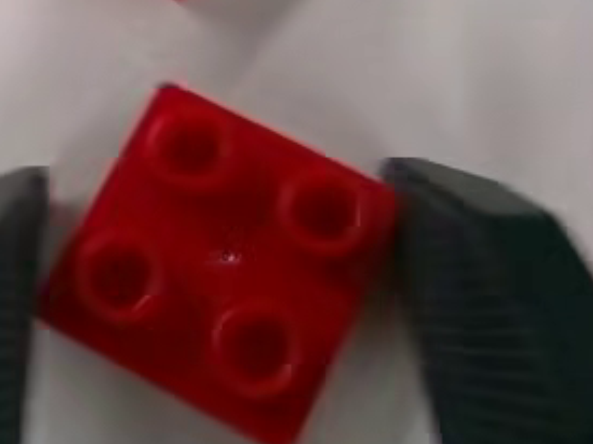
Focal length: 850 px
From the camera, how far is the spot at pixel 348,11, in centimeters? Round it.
The depth is 12 cm.
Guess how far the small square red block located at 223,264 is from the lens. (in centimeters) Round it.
Maybe 9 cm.
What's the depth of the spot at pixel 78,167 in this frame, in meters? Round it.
Approximately 0.11 m.
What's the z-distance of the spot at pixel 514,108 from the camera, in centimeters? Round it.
The spot at pixel 514,108 sits about 12 cm away.
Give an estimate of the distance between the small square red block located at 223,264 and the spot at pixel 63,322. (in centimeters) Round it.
Around 2 cm, point to point.
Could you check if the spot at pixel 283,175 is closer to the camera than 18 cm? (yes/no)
yes
